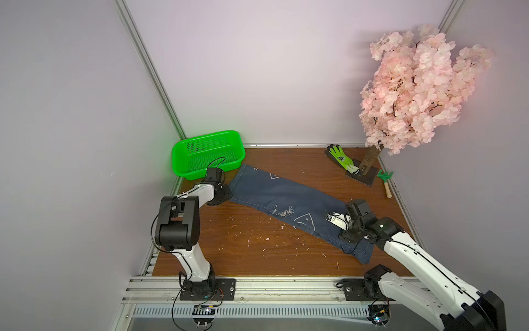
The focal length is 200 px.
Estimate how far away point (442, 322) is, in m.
0.447
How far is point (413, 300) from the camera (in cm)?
52.6
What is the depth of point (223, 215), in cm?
94.7
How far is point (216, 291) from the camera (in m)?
0.743
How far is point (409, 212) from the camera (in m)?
0.997
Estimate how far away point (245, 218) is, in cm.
94.1
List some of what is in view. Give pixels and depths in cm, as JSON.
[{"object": "aluminium front rail frame", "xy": [254, 296], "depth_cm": 74.3}, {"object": "green and black work glove", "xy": [350, 165], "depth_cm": 110.4}]
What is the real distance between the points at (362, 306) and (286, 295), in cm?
27.0
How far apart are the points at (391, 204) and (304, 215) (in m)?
0.446
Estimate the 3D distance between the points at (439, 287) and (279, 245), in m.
0.541
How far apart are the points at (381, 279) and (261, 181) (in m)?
0.663
